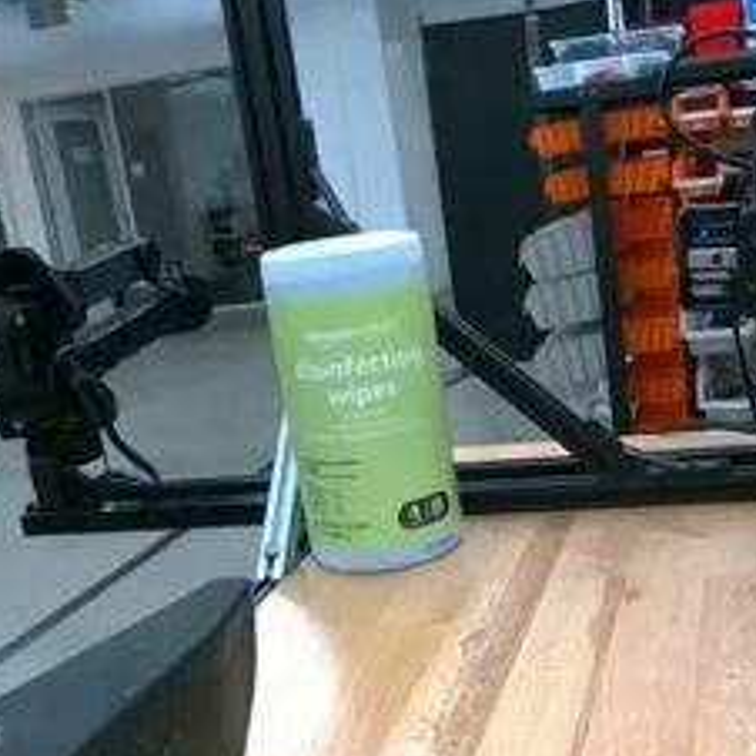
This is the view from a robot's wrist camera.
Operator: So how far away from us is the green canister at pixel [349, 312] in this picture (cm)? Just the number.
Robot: 66.3
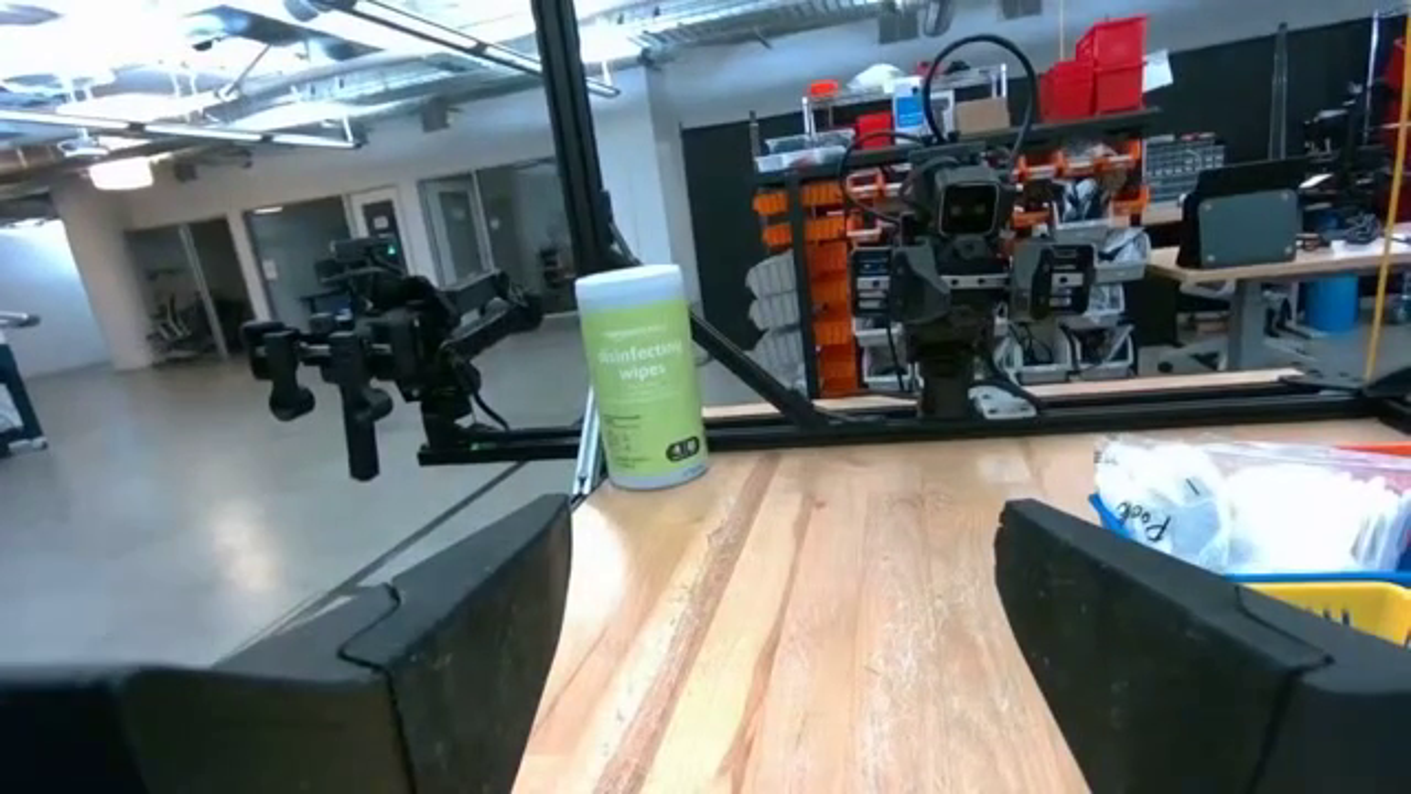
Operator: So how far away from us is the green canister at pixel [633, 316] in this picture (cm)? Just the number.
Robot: 66.3
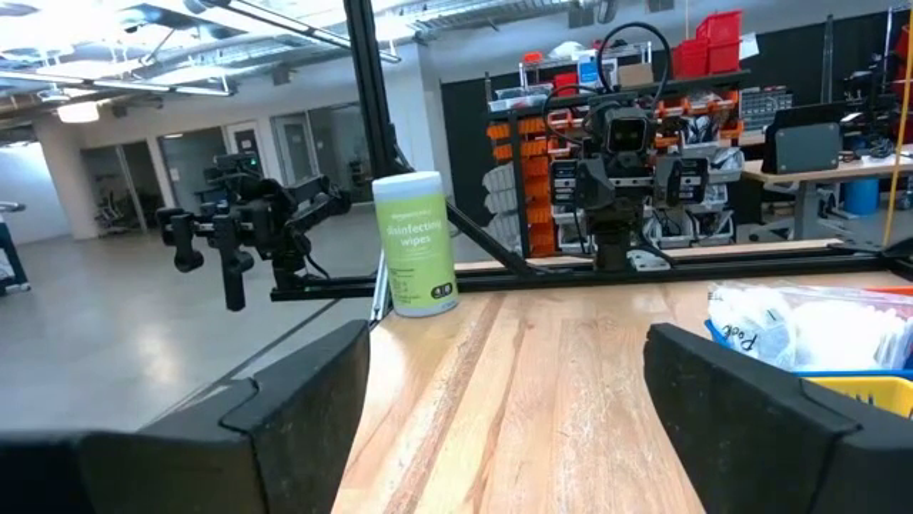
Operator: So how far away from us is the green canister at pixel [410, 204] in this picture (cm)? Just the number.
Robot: 66.3
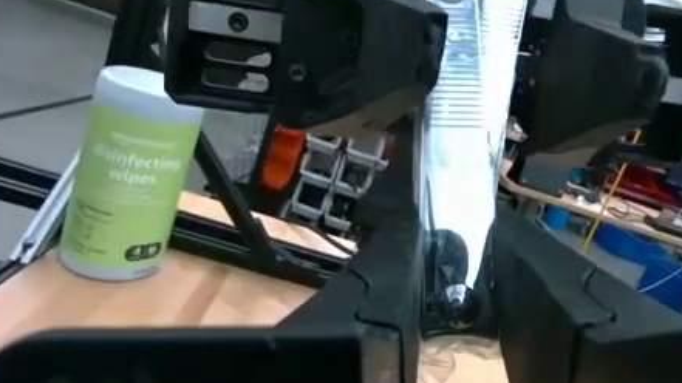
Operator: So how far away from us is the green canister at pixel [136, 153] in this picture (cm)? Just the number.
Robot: 49.1
